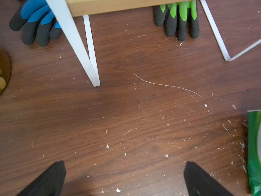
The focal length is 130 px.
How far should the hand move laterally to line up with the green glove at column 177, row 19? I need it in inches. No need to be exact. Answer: Something like 5 in right.
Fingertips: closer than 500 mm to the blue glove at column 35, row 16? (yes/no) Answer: Yes
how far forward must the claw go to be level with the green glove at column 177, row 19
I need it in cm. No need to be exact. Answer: About 25 cm, forward only.
